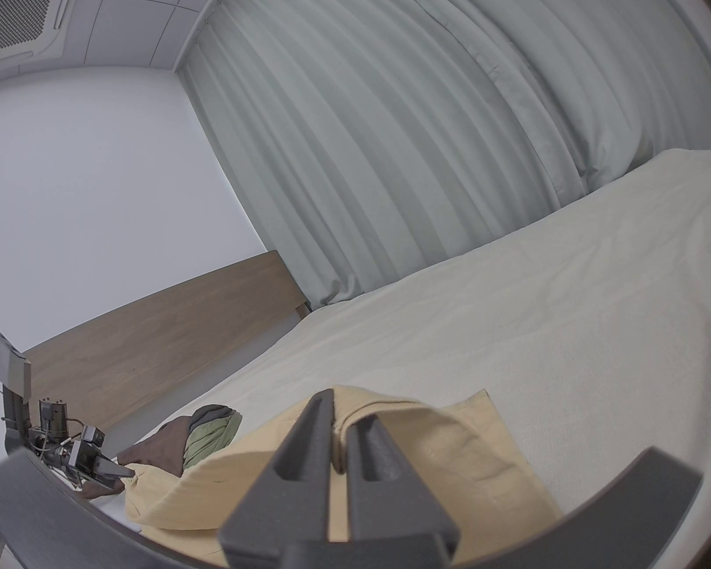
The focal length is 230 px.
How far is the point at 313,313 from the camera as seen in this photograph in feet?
4.332

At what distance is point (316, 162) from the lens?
107.1 centimetres

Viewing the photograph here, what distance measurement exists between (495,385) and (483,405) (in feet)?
0.139

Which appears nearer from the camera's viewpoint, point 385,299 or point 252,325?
point 385,299

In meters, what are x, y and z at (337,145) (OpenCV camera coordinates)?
(-0.077, -0.654, 0.962)

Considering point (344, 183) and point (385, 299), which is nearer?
point (385, 299)

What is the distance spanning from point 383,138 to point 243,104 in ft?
3.244

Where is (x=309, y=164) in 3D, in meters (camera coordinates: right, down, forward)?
(-0.232, -0.627, 1.079)

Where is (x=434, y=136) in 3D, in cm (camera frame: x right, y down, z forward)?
(32.0, -57.3, 76.9)

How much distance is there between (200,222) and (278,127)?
2.297 feet

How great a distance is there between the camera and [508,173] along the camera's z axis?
734 mm

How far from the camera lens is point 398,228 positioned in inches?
40.18

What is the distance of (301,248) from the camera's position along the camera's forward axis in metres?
1.273

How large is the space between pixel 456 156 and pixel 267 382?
1.032m

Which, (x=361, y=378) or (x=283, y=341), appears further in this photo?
(x=283, y=341)

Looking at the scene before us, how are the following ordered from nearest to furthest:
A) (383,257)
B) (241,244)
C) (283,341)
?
1. (283,341)
2. (383,257)
3. (241,244)

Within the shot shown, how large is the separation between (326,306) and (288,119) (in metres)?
1.089

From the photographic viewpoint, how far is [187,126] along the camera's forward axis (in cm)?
113.8

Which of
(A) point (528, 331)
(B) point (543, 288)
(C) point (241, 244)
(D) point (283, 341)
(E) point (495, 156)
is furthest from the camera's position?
(C) point (241, 244)

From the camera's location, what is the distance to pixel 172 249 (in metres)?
0.944

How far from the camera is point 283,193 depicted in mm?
1191

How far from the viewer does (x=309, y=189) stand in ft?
3.656

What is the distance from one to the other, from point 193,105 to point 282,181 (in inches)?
44.56
